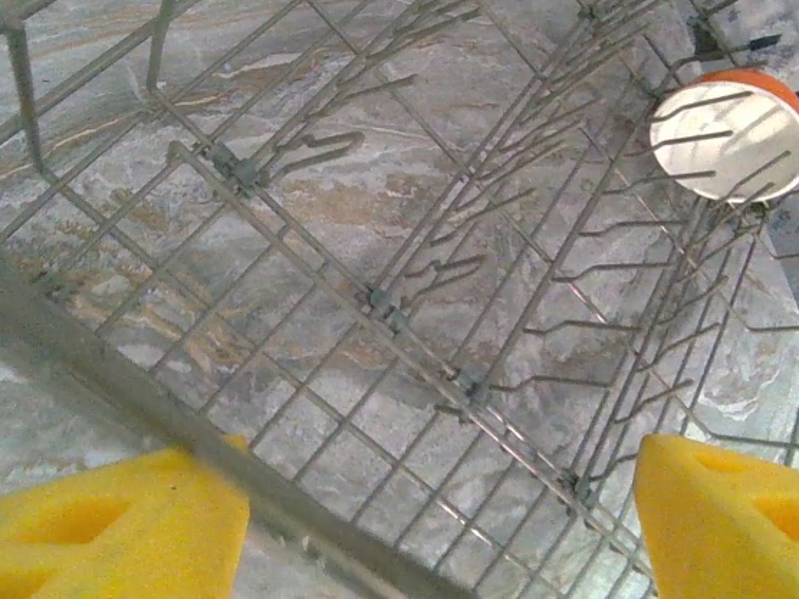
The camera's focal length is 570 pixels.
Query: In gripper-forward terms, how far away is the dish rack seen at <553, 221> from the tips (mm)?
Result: Approx. 348 mm.
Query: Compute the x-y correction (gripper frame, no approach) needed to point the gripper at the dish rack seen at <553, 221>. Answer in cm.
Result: 8.9 cm to the right, 9.8 cm down.
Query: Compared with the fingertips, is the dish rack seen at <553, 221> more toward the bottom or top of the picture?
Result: Top.
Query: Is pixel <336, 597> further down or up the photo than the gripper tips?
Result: Down.
